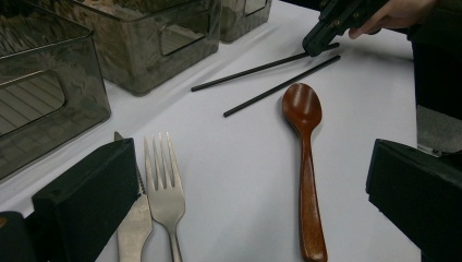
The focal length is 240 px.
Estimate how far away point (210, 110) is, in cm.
24.2
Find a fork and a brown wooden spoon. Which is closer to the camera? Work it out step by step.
Fork: pixel (166, 195), depth ≈ 16.8 cm
Brown wooden spoon: pixel (301, 100), depth ≈ 24.0 cm
Depths: 16.8 < 24.0
Closer to the camera: fork
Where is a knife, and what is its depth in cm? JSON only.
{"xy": [135, 227], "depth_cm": 14.8}
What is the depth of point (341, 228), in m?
0.167
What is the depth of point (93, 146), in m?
0.191
